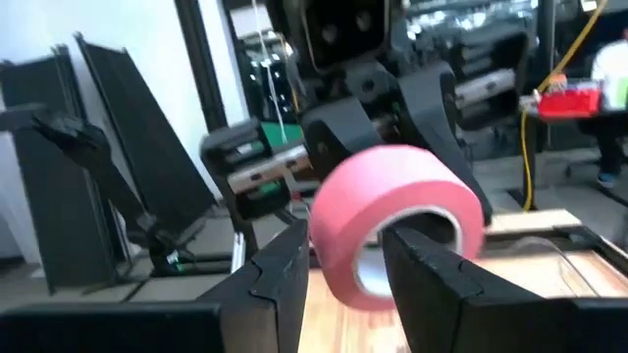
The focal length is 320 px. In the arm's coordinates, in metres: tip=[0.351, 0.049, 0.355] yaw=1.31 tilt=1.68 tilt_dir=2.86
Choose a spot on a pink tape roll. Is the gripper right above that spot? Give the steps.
Pink tape roll: pixel (393, 182)
Going straight down, the gripper lands at: (351, 231)
Offset right in the image ≈ 0.014 m
Offset up in the image ≈ -0.014 m (as if seen from straight overhead; perspective puts the point's pixel above the landing spot)
Image right, in the arm's axes = (cos(yaw), sin(yaw)) = (cos(1.31), sin(1.31)) = (0.258, 0.966)
Image up, in the arm's axes = (-sin(yaw), cos(yaw)) = (-0.966, 0.258)
Move = offset right × image right + offset up × image up = 0.014 × (0.258, 0.966) + (-0.014) × (-0.966, 0.258) = (0.017, 0.010) m
Target = tip + move = (0.351, 0.049) + (0.017, 0.010) = (0.368, 0.059) m
Length of the move = √(0.017² + 0.010²) = 0.01972 m
Lined up (within 0.02 m)? 0.01972 < 0.02, so yes
